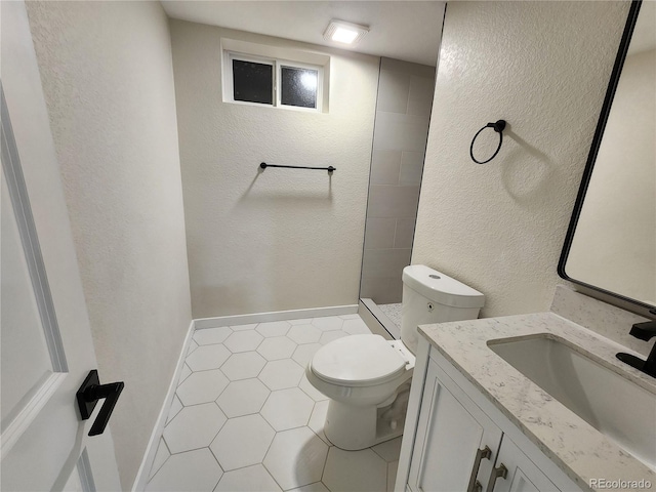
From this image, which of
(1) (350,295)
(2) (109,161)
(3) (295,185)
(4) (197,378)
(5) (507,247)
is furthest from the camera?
(1) (350,295)

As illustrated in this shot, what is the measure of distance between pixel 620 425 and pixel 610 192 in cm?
65

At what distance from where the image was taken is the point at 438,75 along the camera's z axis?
151cm

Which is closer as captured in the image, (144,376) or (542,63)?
(542,63)

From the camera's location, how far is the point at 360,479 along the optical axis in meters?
1.24

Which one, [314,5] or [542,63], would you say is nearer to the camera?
[542,63]

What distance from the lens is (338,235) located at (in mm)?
2352

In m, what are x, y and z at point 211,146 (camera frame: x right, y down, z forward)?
(-0.79, -0.68, 1.93)

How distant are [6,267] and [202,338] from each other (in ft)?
6.52

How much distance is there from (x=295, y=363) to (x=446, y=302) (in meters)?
1.15

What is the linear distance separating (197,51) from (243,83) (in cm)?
33

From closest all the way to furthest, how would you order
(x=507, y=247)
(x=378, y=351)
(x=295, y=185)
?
(x=507, y=247), (x=378, y=351), (x=295, y=185)

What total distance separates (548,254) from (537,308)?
0.21 meters

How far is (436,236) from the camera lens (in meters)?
1.55

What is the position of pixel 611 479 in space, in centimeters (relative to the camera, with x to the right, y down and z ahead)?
(47, 38, 46)

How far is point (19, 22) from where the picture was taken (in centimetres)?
40

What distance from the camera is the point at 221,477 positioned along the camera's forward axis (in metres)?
1.21

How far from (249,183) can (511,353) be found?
71.6 inches

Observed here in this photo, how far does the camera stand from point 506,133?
3.72ft

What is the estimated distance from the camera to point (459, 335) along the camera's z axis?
844 millimetres

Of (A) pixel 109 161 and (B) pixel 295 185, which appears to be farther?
(B) pixel 295 185

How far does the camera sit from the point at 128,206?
1.05 m

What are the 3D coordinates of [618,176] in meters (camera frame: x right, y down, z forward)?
(0.85, -0.20, 0.82)
